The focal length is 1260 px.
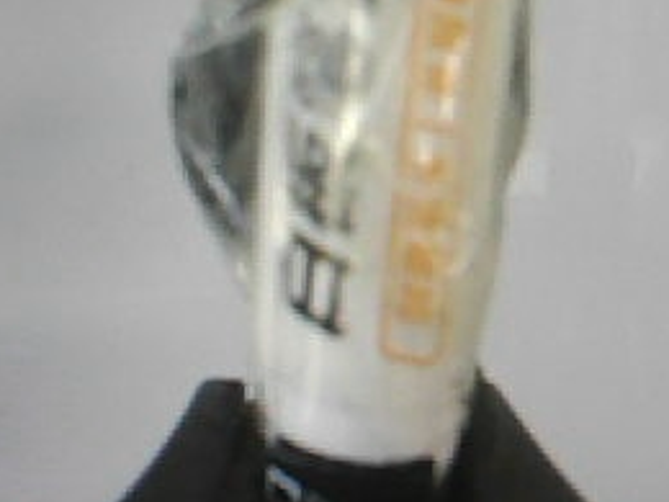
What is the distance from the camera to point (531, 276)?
0.23m

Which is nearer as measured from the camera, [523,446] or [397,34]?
[397,34]

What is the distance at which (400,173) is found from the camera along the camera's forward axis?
0.08 meters

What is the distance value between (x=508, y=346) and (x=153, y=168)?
8.1 centimetres

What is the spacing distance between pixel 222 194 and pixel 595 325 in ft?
0.52

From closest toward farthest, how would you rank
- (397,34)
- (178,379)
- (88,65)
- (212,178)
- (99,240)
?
(397,34)
(212,178)
(88,65)
(99,240)
(178,379)

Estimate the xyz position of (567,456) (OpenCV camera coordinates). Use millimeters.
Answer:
(49, 43, 268)

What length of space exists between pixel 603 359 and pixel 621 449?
2.9 centimetres

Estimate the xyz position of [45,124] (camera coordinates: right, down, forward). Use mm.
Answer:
(-45, -19, 194)

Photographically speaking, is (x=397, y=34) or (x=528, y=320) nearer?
(x=397, y=34)

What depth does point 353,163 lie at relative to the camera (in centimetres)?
8.0

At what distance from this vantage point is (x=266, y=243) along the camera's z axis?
90 millimetres

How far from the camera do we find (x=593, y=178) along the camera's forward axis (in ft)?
0.72

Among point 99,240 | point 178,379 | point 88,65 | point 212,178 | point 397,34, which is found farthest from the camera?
point 178,379

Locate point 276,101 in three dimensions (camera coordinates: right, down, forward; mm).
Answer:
(-4, -10, 84)

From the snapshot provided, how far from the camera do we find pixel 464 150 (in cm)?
8.0

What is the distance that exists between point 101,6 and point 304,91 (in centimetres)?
11.0

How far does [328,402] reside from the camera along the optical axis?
90 mm

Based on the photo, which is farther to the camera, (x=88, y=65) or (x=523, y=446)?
(x=88, y=65)

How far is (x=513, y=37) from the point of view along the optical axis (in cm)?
8.8

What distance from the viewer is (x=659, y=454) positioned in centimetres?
27.3

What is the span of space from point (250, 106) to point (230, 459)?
2.8 cm
